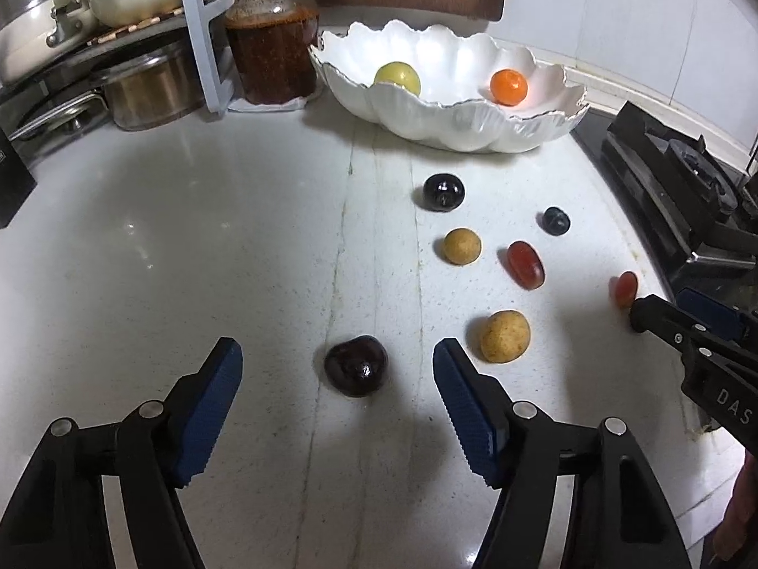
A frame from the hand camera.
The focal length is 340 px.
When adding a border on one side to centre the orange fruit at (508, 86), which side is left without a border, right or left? left
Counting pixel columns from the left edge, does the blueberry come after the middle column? yes
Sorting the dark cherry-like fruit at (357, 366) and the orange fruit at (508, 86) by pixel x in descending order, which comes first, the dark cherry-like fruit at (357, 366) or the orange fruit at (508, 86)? the orange fruit
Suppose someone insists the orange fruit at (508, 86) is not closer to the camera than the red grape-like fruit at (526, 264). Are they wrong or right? right
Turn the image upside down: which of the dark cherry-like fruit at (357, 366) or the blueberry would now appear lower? the blueberry
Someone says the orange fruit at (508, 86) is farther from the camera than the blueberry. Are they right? yes
